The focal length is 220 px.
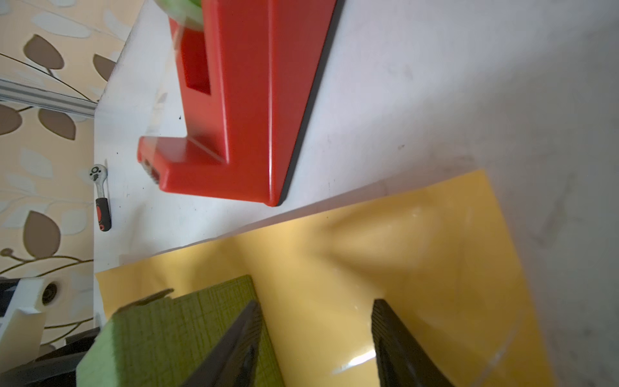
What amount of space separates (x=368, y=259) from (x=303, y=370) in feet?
0.27

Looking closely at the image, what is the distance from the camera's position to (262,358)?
5.35 inches

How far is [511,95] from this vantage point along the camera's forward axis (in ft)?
0.24

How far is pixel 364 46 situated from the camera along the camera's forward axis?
0.11 m

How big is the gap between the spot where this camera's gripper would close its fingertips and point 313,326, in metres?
0.04

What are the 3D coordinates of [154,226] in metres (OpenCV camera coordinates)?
(-0.216, 0.048, 0.287)

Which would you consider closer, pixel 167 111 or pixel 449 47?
pixel 449 47

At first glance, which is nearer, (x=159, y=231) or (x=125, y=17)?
(x=159, y=231)

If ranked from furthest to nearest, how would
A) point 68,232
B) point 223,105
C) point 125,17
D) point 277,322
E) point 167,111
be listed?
point 68,232, point 125,17, point 167,111, point 277,322, point 223,105

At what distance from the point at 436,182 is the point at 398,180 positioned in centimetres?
1.4

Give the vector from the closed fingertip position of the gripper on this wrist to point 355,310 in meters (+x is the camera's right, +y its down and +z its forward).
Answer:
(0.020, 0.005, 0.011)

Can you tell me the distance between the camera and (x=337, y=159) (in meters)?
0.12

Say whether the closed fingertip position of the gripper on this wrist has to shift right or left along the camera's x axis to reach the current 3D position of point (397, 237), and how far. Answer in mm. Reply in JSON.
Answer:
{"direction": "right", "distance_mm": 35}

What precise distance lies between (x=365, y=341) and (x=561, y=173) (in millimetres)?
80

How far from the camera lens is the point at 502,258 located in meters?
0.07

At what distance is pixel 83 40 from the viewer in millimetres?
438

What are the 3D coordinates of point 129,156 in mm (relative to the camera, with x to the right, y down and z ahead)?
(-325, -52, 374)

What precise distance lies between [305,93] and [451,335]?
119mm

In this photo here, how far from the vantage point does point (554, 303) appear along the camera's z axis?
0.07 meters

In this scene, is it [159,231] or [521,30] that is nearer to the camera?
[521,30]

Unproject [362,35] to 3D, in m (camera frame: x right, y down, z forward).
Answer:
(0.023, -0.071, 0.107)

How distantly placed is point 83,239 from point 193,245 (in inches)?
25.40

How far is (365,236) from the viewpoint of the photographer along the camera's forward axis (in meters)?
0.10

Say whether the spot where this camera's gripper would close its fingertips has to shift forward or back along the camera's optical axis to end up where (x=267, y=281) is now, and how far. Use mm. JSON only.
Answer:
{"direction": "forward", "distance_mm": 49}

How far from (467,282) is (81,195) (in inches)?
34.77

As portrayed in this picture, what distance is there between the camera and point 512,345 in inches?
2.88

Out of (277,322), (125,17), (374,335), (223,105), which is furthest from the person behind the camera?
(125,17)
